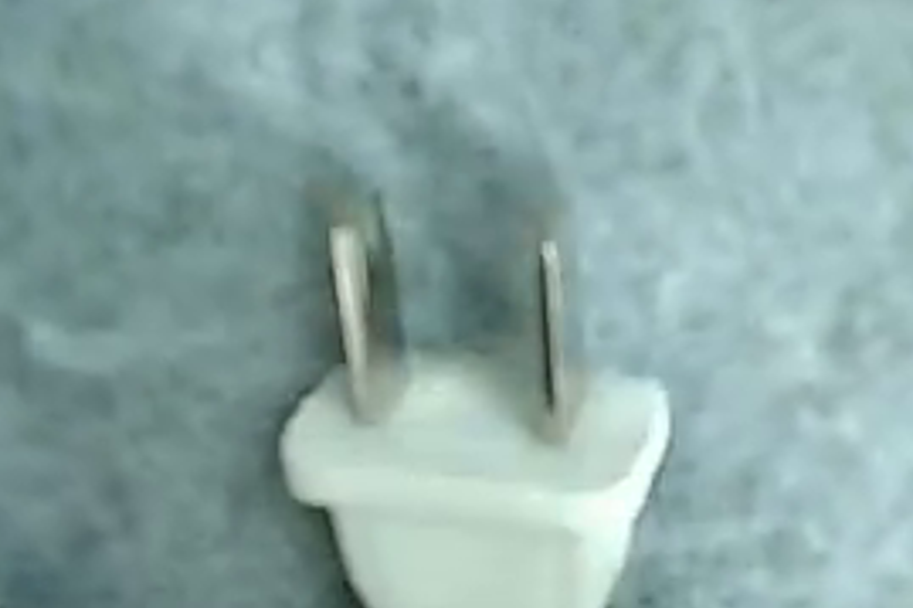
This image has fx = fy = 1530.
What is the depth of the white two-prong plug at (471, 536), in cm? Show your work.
Actual size: about 2.2 cm
Opposite edges: (291, 492), (621, 573)
Apparent size = sqrt((621 - 291)^2 + (573 - 492)^2) = 340 px
Depth = focal length * actual size / apparent size = 1530 * 2.2 / 340 = 9.9 cm
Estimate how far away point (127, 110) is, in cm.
9.8
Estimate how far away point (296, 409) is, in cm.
10.6
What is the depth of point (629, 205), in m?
0.100
